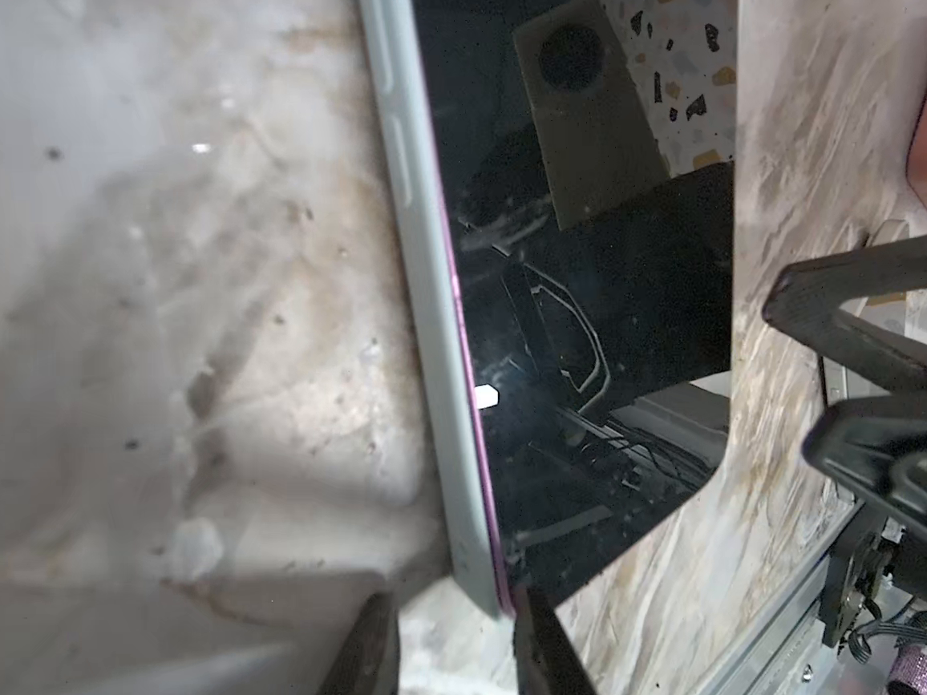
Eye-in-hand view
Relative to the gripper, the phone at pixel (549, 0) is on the right.
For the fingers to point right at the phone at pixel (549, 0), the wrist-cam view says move up.
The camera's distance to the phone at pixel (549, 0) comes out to 3 inches.
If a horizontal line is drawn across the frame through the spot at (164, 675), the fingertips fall above it.
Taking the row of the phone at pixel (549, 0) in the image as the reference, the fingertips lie below it.
